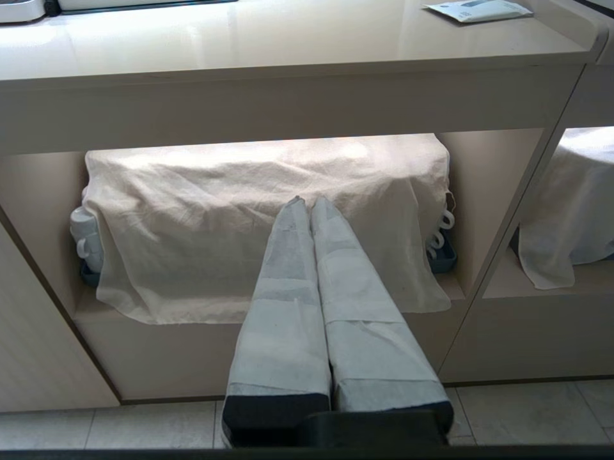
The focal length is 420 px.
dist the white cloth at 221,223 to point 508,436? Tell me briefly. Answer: My estimate is 91.2 cm.
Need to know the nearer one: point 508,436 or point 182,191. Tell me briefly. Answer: Closer: point 182,191
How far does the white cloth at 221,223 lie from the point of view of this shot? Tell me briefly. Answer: Its depth is about 81.0 cm.
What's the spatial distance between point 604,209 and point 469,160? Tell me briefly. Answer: 28.9 cm
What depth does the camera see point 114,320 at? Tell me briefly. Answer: I'd say 81.7 cm.
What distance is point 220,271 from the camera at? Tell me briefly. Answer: 84.4 cm, roughly.
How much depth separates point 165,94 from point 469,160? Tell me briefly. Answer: I'd say 32.6 cm.
